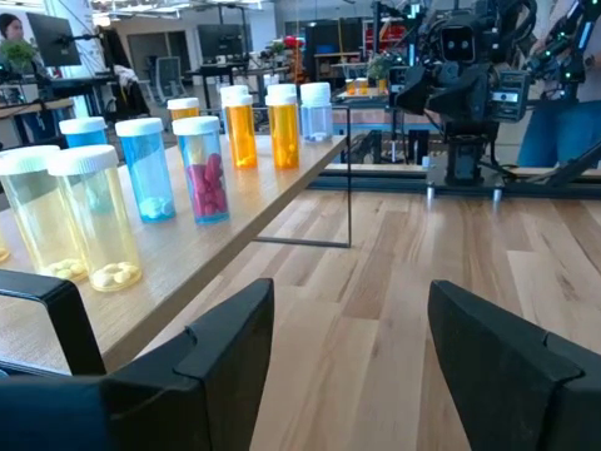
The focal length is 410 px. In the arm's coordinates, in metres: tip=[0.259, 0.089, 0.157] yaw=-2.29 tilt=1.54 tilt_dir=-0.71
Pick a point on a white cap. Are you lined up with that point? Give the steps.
White cap: pixel (89, 158)
Where the gripper would land if lowered straight down: below the picture
Gap right in the picture ~ -0.105 m
Gap up in the picture ~ 0.068 m
Picture right, in the arm's axes = (cos(yaw), sin(yaw)) = (cos(-2.29), sin(-2.29)) = (-0.659, -0.752)
Picture up, in the arm's axes = (-sin(yaw), cos(yaw)) = (0.752, -0.659)
Move = gap right * picture right + gap up * picture up = -0.105 * (-0.659, -0.752) + 0.068 * (0.752, -0.659) = (0.120, 0.034) m
New position = tip + move = (0.259, 0.089) + (0.120, 0.034) = (0.379, 0.123) m
Length of the move = sqrt(0.120**2 + 0.034**2) = 0.125 m
Lined up (within 0.02 m)? 0.125 >= 0.02, so no
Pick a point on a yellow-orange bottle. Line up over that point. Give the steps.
Yellow-orange bottle: pixel (237, 104)
Where the gripper would land if lowered straight down: below the picture
Gap right in the picture ~ -0.084 m
Gap up in the picture ~ 0.268 m
Picture right, in the arm's axes = (cos(yaw), sin(yaw)) = (cos(-2.29), sin(-2.29)) = (-0.659, -0.752)
Picture up, in the arm's axes = (-sin(yaw), cos(yaw)) = (0.752, -0.659)
Move = gap right * picture right + gap up * picture up = -0.084 * (-0.659, -0.752) + 0.268 * (0.752, -0.659) = (0.257, -0.113) m
New position = tip + move = (0.259, 0.089) + (0.257, -0.113) = (0.516, -0.024) m
Length of the move = sqrt(0.257**2 + (-0.113)**2) = 0.281 m
Lined up before the move (within 0.02 m)? 0.281 >= 0.02, so no
